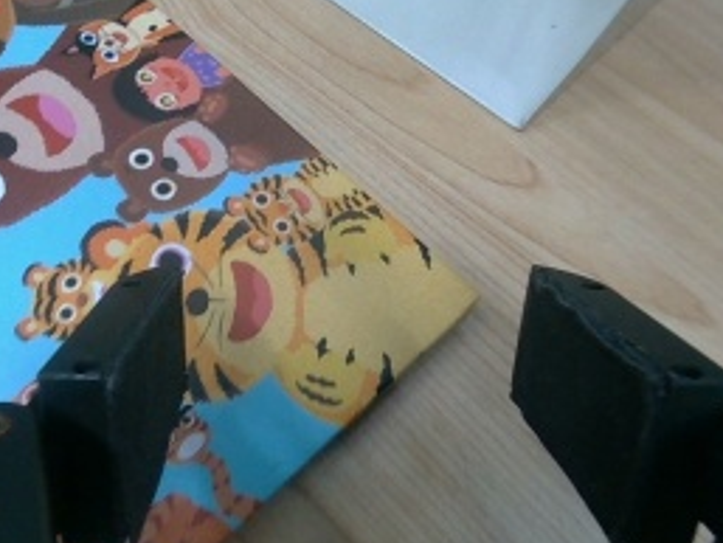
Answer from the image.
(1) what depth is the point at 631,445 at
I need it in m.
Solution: 0.072 meters from the camera.
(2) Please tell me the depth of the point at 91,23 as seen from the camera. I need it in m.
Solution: Somewhere near 0.151 meters.
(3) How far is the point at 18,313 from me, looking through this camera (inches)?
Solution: That's 4.4 inches.
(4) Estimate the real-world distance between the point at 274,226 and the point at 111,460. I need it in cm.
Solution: It comes to 7.6 centimeters.
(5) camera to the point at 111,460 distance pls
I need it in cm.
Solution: Estimated at 6.4 centimeters.
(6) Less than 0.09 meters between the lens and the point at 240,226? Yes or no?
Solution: no
